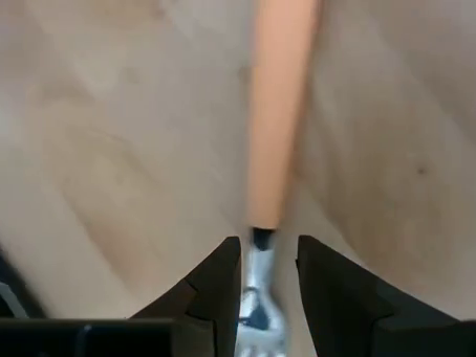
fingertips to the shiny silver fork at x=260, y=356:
4.2 cm
